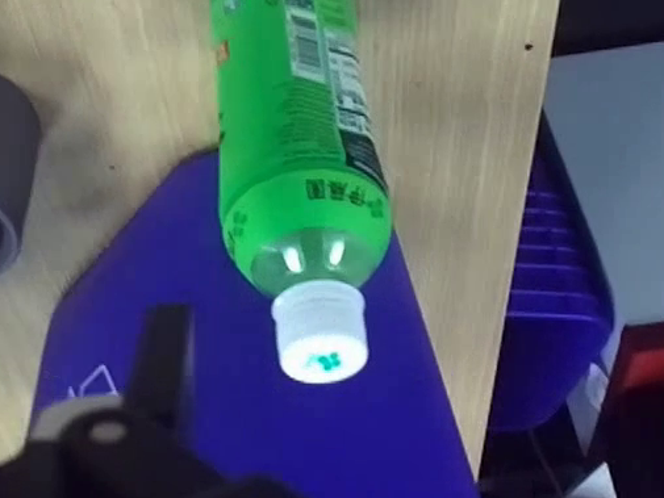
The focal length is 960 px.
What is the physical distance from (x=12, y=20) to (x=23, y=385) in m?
0.340

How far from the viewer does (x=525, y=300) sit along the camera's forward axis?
1.138m

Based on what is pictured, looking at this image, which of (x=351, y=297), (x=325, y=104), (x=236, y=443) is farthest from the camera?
(x=236, y=443)

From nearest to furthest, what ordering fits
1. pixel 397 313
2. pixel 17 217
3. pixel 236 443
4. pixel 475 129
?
pixel 236 443, pixel 17 217, pixel 397 313, pixel 475 129

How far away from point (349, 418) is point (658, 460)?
27.18 inches

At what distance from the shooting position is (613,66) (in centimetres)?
142.1

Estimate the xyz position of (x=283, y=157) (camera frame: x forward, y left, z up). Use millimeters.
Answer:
(345, 18, 33)

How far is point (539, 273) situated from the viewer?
1.168 m

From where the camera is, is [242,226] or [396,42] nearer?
[242,226]

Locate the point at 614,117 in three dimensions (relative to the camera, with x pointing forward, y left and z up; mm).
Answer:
(1345, -387, 181)

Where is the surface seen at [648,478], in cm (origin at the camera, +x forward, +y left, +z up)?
(100.1, -31.9, -23.2)

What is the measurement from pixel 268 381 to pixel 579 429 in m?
0.933

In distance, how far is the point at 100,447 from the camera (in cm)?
11.1

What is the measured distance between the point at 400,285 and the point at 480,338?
19.9cm

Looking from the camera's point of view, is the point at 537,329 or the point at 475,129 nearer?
the point at 475,129

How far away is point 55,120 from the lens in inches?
19.88

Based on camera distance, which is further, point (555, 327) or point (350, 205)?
point (555, 327)

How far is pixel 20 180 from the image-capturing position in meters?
0.466

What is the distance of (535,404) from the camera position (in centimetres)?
125.2

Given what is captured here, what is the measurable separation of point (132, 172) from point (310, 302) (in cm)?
24.9

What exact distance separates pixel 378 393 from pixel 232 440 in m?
0.073

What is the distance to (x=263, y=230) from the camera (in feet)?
1.123

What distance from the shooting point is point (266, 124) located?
358 millimetres
